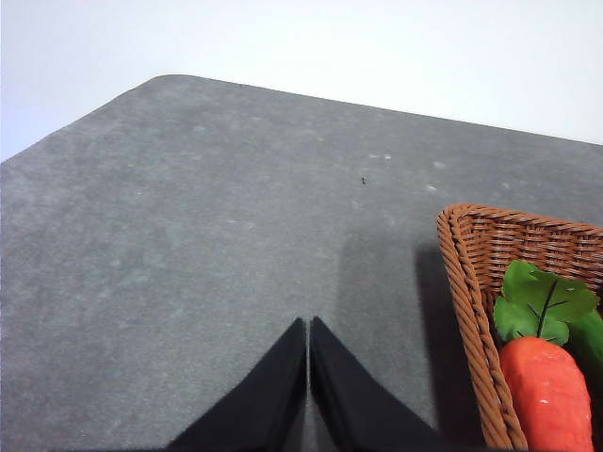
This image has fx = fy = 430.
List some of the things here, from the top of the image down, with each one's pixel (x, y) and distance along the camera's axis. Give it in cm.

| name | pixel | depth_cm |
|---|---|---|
| brown wicker basket | [478, 243] | 32.9 |
| green vegetable | [534, 301] | 24.5 |
| red plastic vegetable | [550, 396] | 20.6 |

